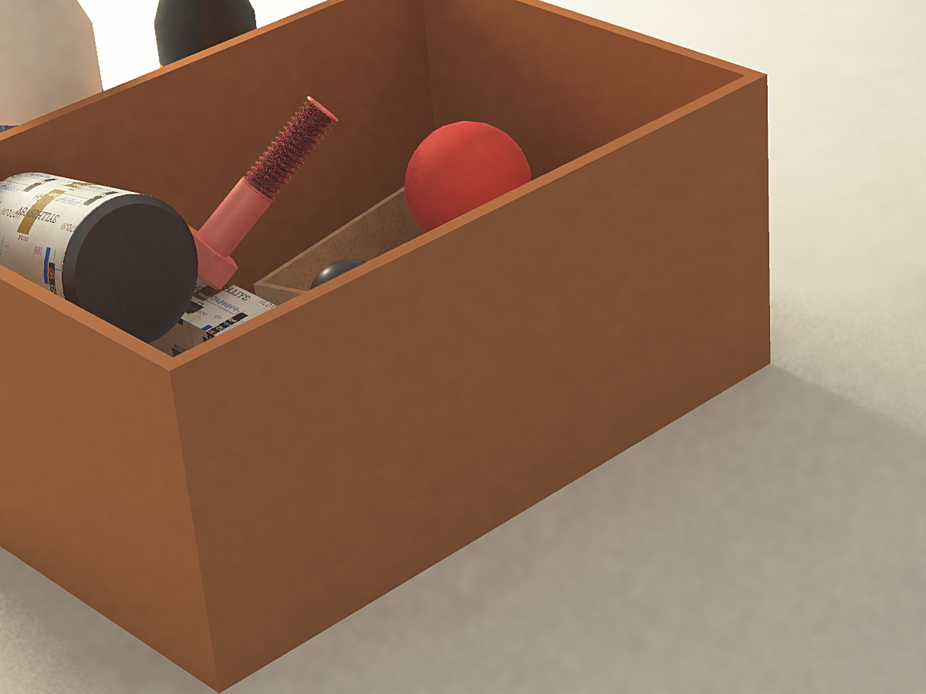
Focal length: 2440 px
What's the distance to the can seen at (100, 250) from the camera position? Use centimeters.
114.1
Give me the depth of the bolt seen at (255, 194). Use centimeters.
120.8
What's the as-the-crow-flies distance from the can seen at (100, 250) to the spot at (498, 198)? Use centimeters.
18.8
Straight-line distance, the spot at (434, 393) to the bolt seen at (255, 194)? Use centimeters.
15.1
